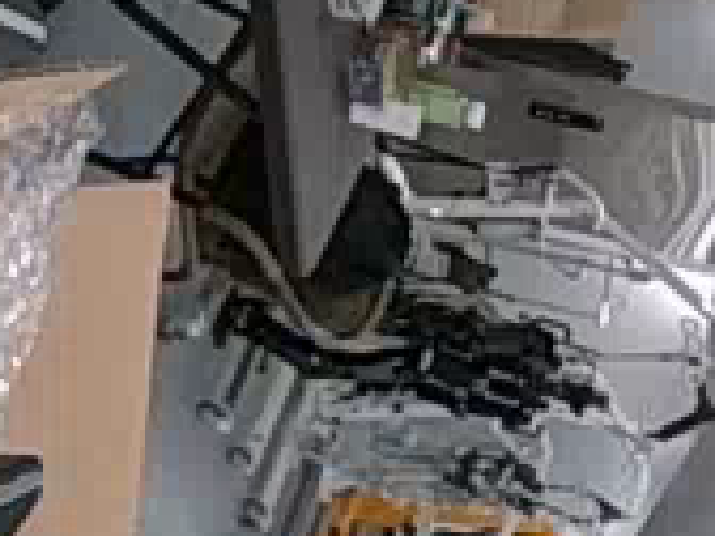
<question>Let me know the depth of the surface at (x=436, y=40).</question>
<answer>53.8 in or so.</answer>
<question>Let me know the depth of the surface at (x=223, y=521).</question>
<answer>160.9 in or so.</answer>
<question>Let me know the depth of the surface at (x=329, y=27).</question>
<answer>45.0 in or so.</answer>
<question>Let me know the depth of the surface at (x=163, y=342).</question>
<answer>114.4 in or so.</answer>
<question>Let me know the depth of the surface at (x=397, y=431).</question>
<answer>207.4 in or so.</answer>
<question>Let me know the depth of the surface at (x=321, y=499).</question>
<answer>226.9 in or so.</answer>
